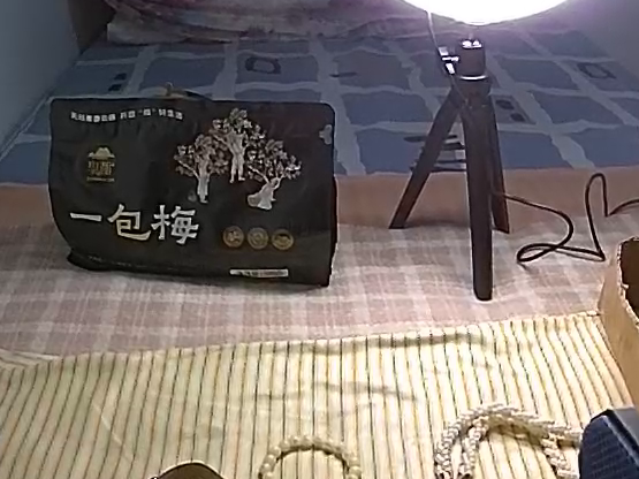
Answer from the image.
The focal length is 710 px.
### Would swinging the camera left bring the red-strapped wristwatch closer to the middle of the image?
1) yes
2) no
1)

### If a hand at the photo's centre retreats from the red-strapped wristwatch, does it go right or left?
1) right
2) left
1)

